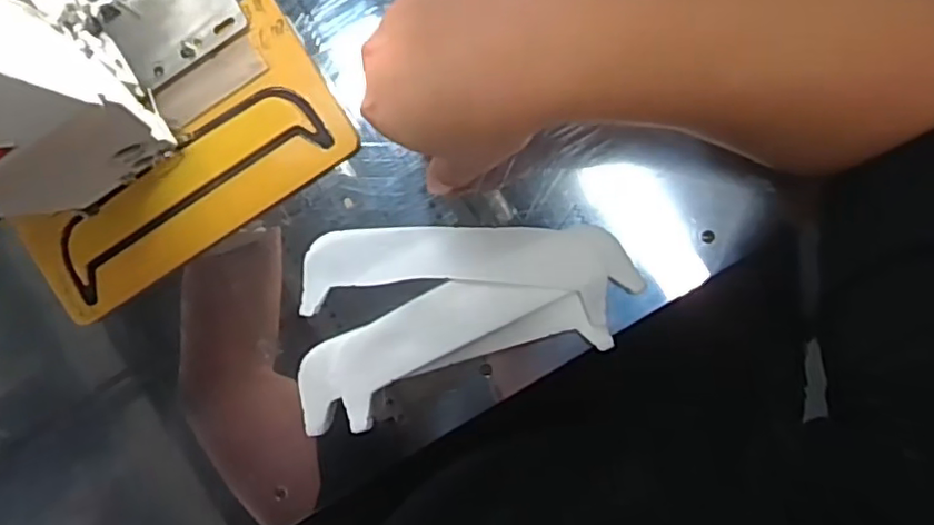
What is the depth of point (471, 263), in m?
0.41
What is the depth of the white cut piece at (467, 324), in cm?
41.5
